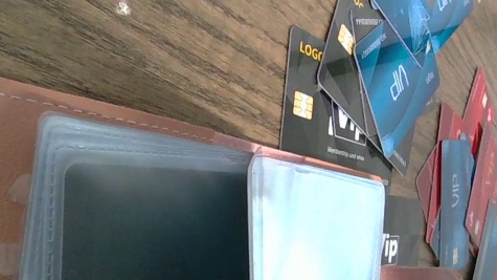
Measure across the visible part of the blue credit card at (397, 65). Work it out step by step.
Actual size ≈ 5.4 cm
Endpoints: (385, 23), (414, 124)
Size in pixels = sqrt((414 - 385)^2 + (124 - 23)^2) = 105 px
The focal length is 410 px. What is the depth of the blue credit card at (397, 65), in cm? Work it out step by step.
Distance = focal length * actual size / size in pixels = 410 * 5.4 / 105 = 21.1 cm
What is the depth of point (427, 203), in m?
0.24
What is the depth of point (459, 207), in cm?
27.0
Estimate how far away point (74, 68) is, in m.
0.09
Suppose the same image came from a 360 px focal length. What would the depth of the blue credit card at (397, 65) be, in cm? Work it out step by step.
Distance = focal length * actual size / size in pixels = 360 * 5.4 / 105 = 18.5 cm
